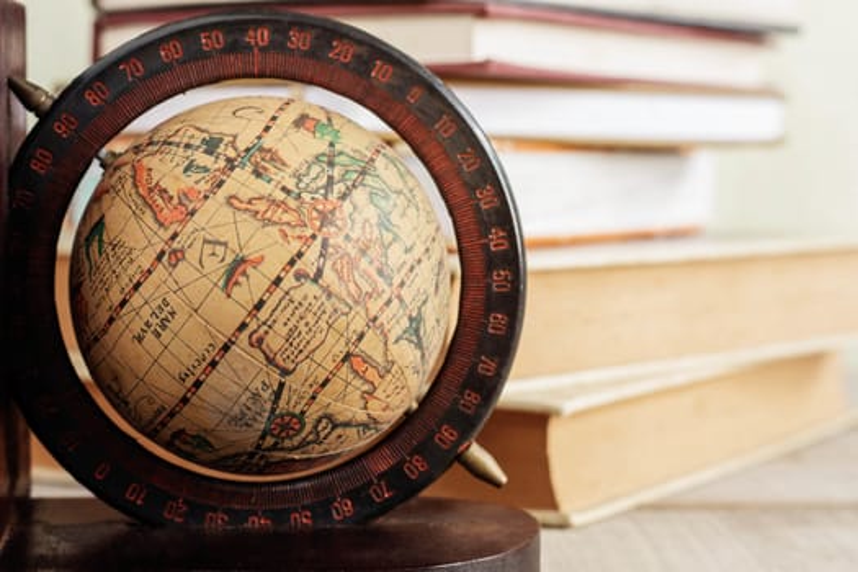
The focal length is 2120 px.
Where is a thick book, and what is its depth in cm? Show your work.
Pixel: (553, 110)
Edges: (136, 120), (783, 120)
Apparent span = 783 − 136 = 647 px
Real span ≈ 21.6 cm
Distance from the camera = focal length × real span ÷ apparent span = 2120 × 21.6 ÷ 647 = 70.8 cm
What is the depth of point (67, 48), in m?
0.879
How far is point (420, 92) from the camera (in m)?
0.548
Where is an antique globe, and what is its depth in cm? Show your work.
Pixel: (260, 286)
Edges: (93, 198), (430, 378)
Apparent span = √((430 − 93)² + (378 − 198)²) = 382 px
Real span ≈ 9.4 cm
Distance from the camera = focal length × real span ÷ apparent span = 2120 × 9.4 ÷ 382 = 52.2 cm
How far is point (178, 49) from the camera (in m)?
0.544
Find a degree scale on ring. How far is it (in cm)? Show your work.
Pixel: (430, 146)
Edges: (13, 82), (499, 474)
Apparent span = √((499 − 13)² + (474 − 82)²) = 624 px
Real span ≈ 16.2 cm
Distance from the camera = focal length × real span ÷ apparent span = 2120 × 16.2 ÷ 624 = 55.0 cm
